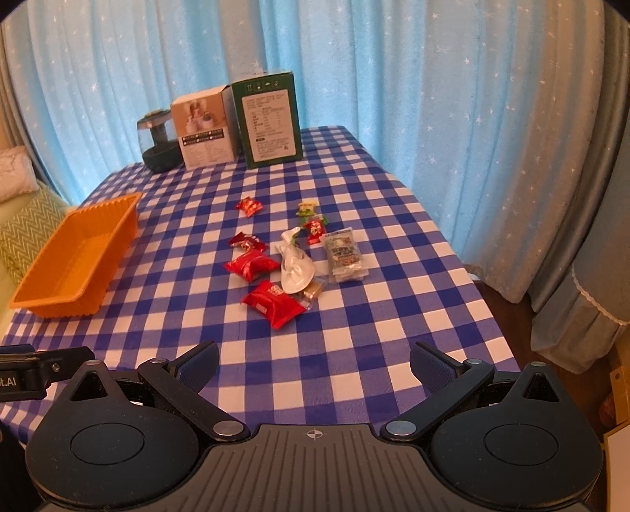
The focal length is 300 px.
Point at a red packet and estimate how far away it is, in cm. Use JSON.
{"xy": [278, 306], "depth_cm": 31.9}
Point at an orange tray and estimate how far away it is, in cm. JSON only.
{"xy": [69, 278], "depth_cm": 41.7}
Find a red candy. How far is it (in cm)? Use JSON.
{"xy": [243, 240], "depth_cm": 41.6}
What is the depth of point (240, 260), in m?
0.356
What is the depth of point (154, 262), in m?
0.424
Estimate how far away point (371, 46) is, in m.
0.683
